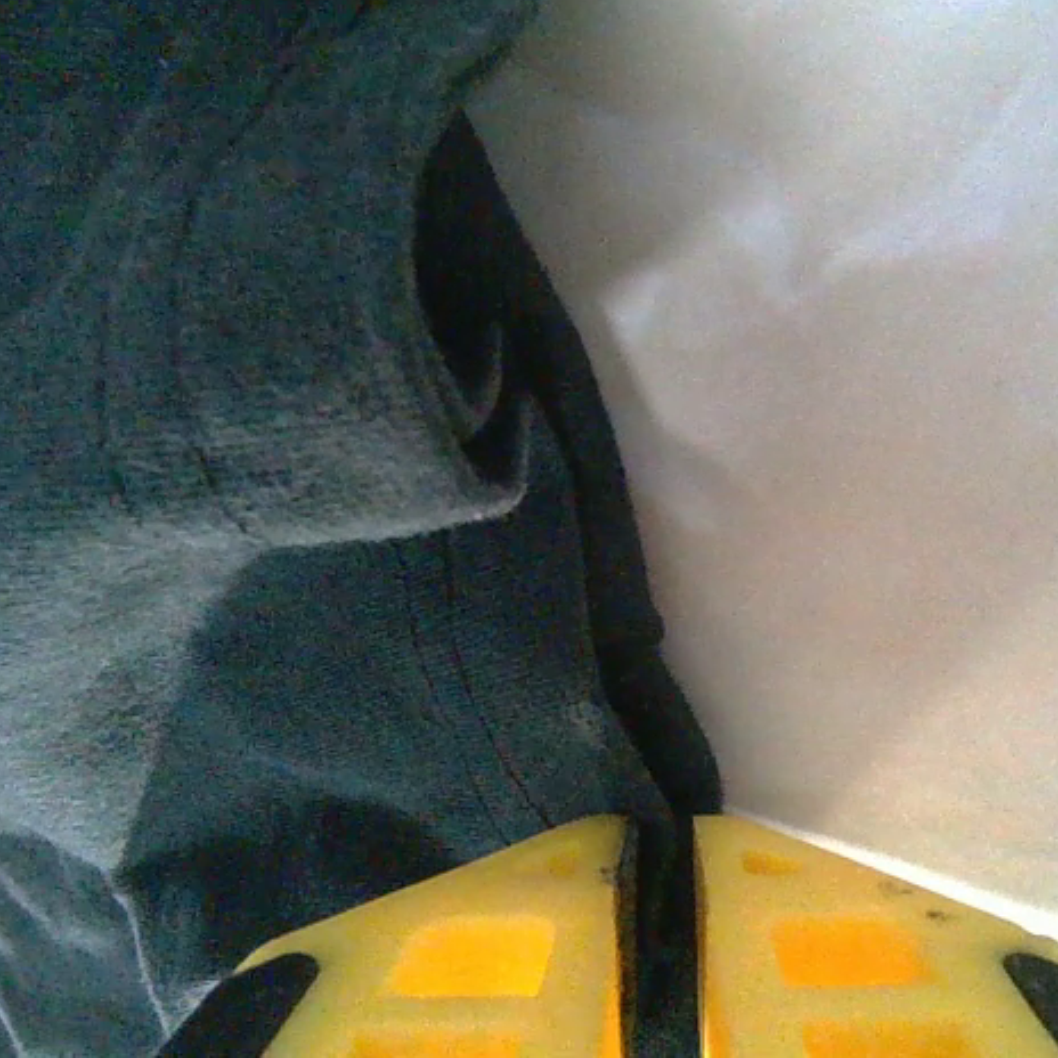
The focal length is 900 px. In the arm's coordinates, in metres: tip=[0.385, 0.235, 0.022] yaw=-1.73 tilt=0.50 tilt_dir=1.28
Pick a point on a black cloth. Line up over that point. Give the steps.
Black cloth: pixel (204, 420)
Spot straight below the gripper: (663, 859)
Error right in the image ≈ -0.031 m
Error up in the image ≈ 0.048 m
Image right, in the arm's axes = (cos(yaw), sin(yaw)) = (cos(-1.73), sin(-1.73)) = (-0.159, -0.987)
Image up, in the arm's axes = (-sin(yaw), cos(yaw)) = (0.987, -0.159)
Move = error right × image right + error up × image up = -0.031 × (-0.159, -0.987) + 0.048 × (0.987, -0.159) = (0.052, 0.023) m
Goal = tip + move = (0.385, 0.235) + (0.052, 0.023) = (0.437, 0.258) m
Distance to move = √(0.052² + 0.023²) = 0.057 m
Lined up before the move (within 0.02 m)? 0.057 ≥ 0.02, so no
